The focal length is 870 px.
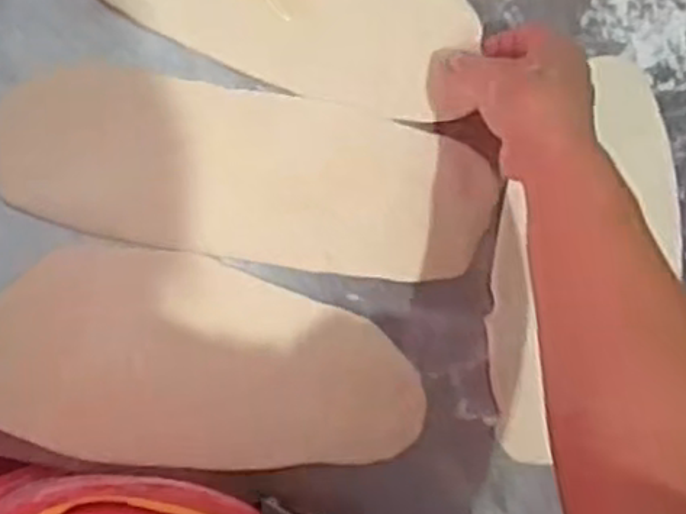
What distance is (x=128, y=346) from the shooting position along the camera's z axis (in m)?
0.54

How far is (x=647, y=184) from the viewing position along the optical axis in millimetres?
661

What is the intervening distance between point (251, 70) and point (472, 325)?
218 mm

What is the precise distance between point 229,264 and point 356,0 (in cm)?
20.1

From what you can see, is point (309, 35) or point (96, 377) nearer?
point (96, 377)

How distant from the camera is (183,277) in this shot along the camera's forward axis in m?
0.54

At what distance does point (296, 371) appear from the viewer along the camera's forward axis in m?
0.56

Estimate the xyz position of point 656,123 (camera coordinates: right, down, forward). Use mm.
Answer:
(200, -94, 667)

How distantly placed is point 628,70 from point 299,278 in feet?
0.91

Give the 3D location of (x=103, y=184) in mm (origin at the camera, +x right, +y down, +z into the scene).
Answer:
(-148, -44, 520)

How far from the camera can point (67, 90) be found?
504 millimetres

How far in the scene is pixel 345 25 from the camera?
0.60m

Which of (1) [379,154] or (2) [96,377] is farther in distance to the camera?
(1) [379,154]

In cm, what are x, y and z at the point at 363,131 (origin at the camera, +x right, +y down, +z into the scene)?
(0.9, -8.4, 59.1)

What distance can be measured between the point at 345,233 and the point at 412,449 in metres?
0.15

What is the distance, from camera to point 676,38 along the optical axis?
0.69 meters

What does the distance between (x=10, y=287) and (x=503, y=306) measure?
0.32 metres

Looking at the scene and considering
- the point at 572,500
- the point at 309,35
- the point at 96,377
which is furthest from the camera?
the point at 309,35

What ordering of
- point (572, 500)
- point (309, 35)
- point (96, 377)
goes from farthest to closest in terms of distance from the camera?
point (309, 35), point (96, 377), point (572, 500)

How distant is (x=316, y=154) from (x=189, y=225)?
3.85 inches

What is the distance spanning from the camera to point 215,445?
55.6cm

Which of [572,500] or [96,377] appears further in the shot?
[96,377]

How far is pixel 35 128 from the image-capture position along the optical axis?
1.636 ft
